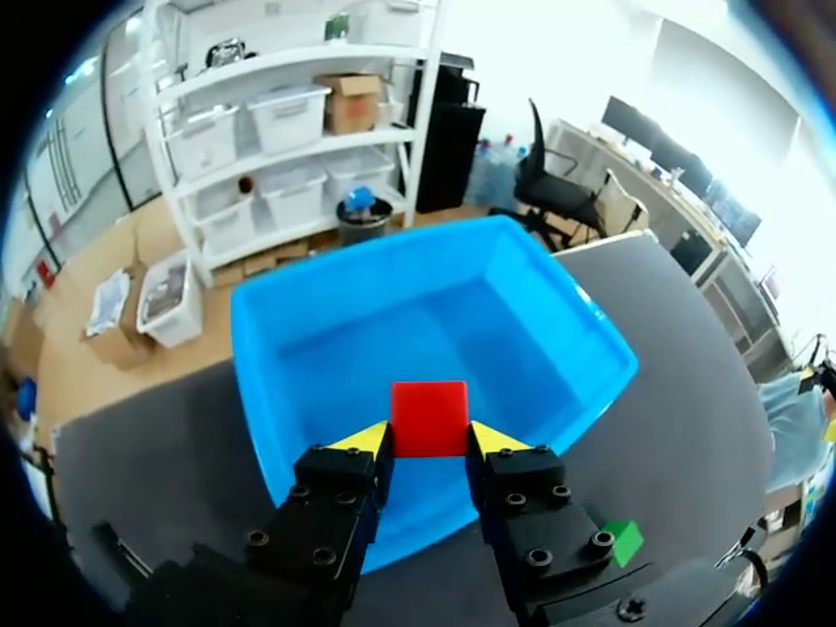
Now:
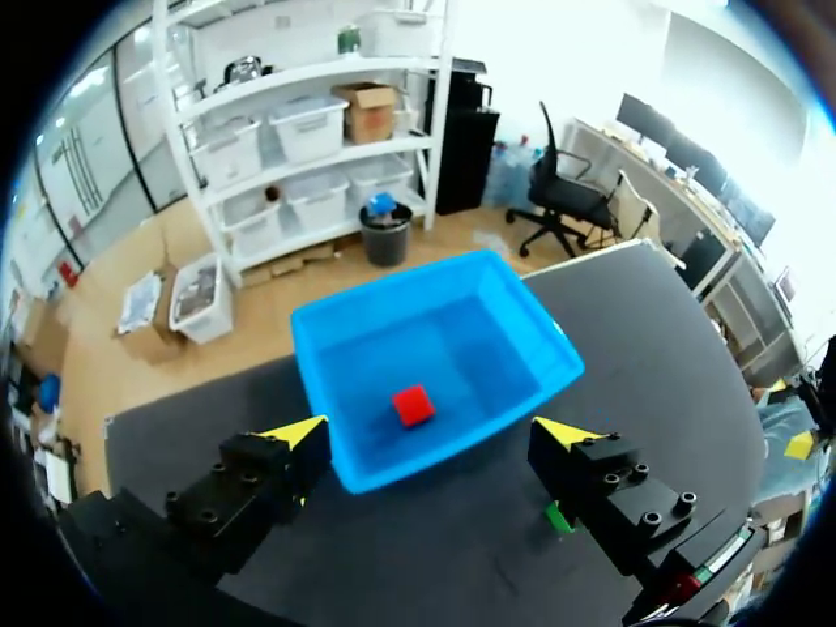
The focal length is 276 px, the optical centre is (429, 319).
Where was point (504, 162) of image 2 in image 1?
[488, 160]
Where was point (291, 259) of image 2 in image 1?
[264, 257]
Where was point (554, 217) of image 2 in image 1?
[539, 216]
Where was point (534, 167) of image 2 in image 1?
[520, 165]
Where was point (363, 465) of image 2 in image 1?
hidden
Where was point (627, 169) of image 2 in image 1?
[613, 168]
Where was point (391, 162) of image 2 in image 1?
[371, 156]
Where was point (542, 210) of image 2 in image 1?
[527, 209]
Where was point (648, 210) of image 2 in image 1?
[637, 208]
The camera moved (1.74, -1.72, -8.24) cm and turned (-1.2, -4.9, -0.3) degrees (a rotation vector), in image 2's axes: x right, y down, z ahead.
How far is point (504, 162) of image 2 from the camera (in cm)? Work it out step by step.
Same point in image 1: (488, 160)
Lens distortion: too large to triangulate
Depth by eye: about 149.8 cm
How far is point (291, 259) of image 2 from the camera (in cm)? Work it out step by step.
Same point in image 1: (264, 257)
Lens distortion: too large to triangulate
Depth by eye: about 128.6 cm
